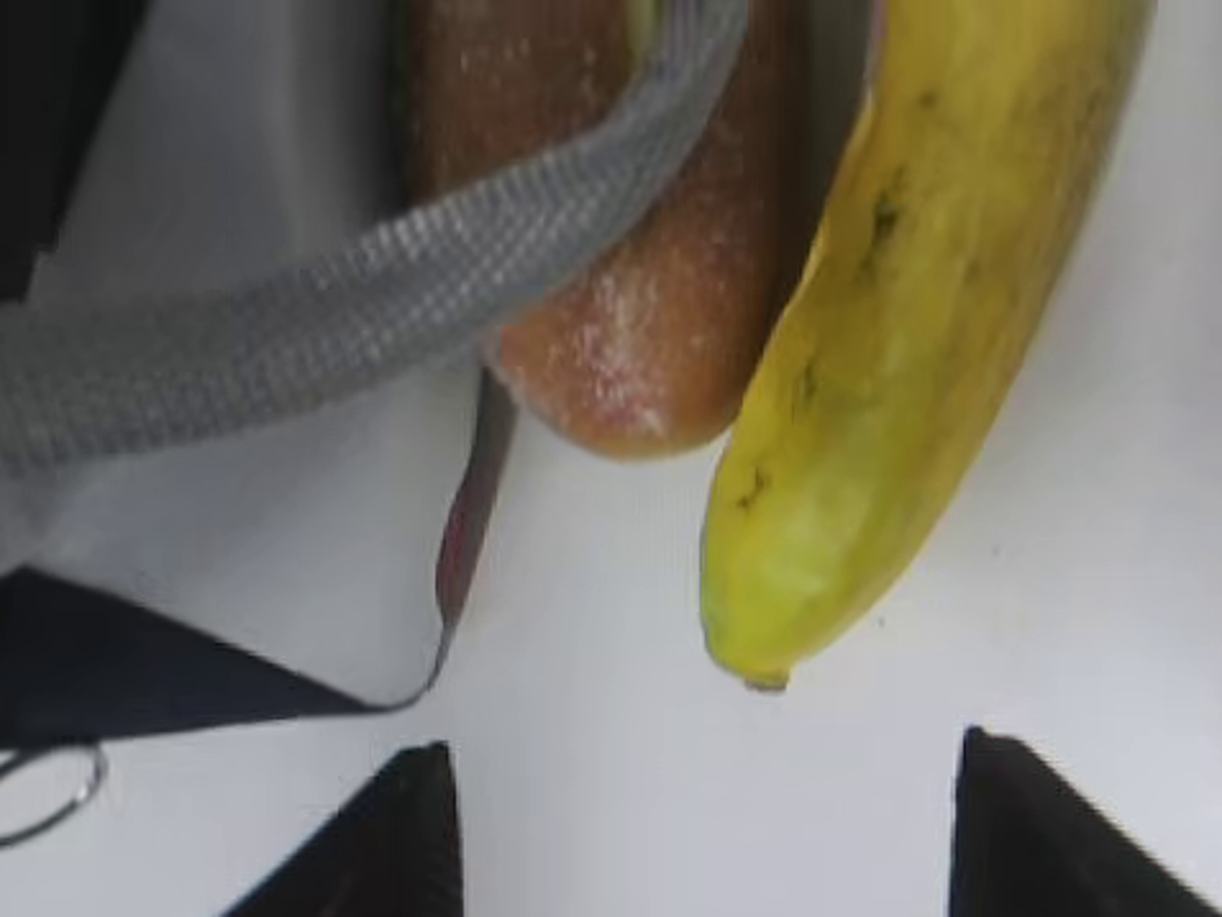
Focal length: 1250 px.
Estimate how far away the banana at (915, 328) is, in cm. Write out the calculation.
Physical size ≈ 3.7 cm
Edges: (798, 288), (1021, 366)
Size in the image = √((1021 − 798)² + (366 − 288)²) = 236 px
Distance from the camera = focal length × physical size / size in the image = 1250 × 3.7 / 236 = 19.6 cm
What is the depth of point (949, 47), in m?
0.180
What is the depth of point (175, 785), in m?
0.333
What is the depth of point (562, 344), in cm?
20.6
